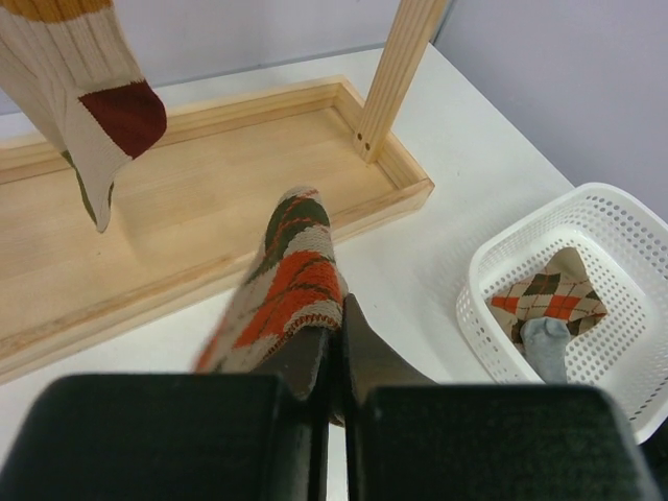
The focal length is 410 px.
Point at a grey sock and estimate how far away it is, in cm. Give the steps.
Pixel: (546, 336)
Opposite edges: (525, 350), (565, 350)
Apparent span = 565 - 525 = 40 px
Actual span ≈ 4.3 cm
Distance = focal length × actual span / apparent span = 410 × 4.3 / 40 = 44.1 cm
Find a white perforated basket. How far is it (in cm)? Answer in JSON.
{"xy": [618, 235], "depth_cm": 59.5}
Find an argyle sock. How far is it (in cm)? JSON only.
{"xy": [290, 291], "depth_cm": 12.6}
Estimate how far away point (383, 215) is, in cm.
52.2
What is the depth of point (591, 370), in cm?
50.2
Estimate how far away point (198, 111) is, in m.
0.52
